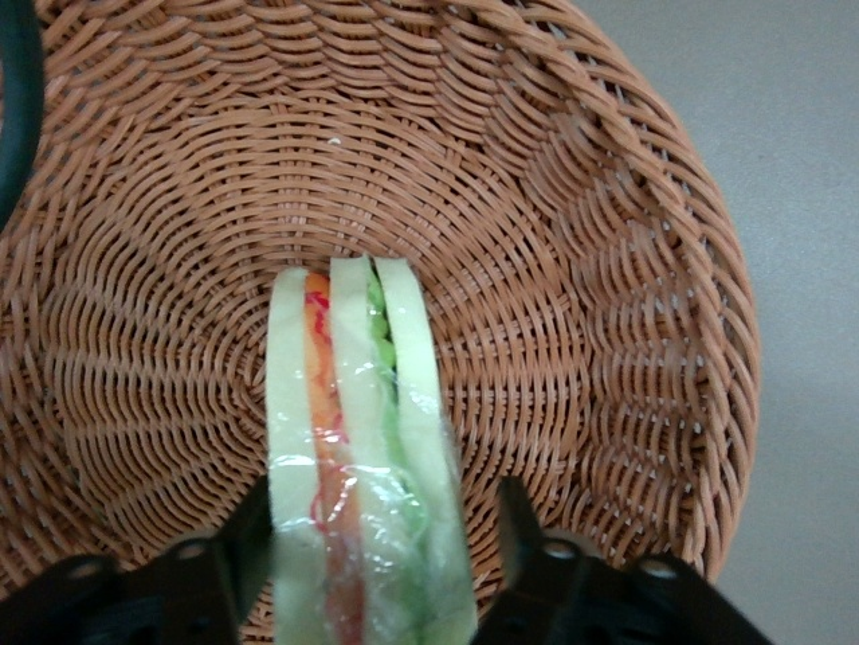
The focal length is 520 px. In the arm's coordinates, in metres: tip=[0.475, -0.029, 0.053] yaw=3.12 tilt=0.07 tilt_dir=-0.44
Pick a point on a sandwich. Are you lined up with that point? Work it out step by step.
Sandwich: at (371, 567)
Spot straight below the gripper: (394, 496)
Offset right in the picture: about -0.002 m
Offset up in the picture: about -0.003 m
Picture right, in the arm's axes = (cos(yaw), sin(yaw)) = (cos(3.12), sin(3.12)) = (-1.000, 0.022)
Picture up, in the arm's axes = (-sin(yaw), cos(yaw)) = (-0.022, -1.000)
Move = offset right * picture right + offset up * picture up = -0.002 * (-1.000, 0.022) + (-0.003) * (-0.022, -1.000) = (0.002, 0.003) m
Target = tip + move = (0.475, -0.029) + (0.002, 0.003) = (0.477, -0.026) m
Length of the move = sqrt(0.002^2 + 0.003^2) = 0.004 m
Lined up (within 0.02 m)? 0.004 < 0.02, so yes
